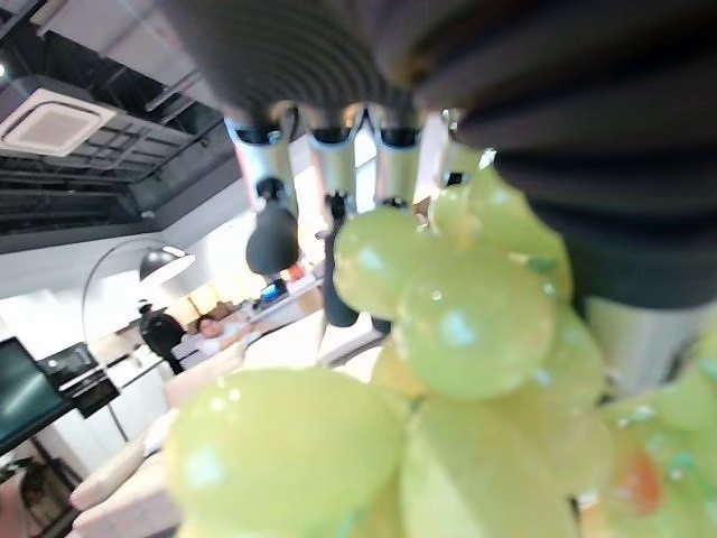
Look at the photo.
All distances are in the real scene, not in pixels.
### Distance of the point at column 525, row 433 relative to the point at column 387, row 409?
Approximately 2.5 centimetres.

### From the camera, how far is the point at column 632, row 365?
Approximately 6.1 centimetres.

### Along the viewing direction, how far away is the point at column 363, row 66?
Approximately 7.1 centimetres.

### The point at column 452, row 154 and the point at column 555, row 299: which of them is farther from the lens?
The point at column 452, row 154.

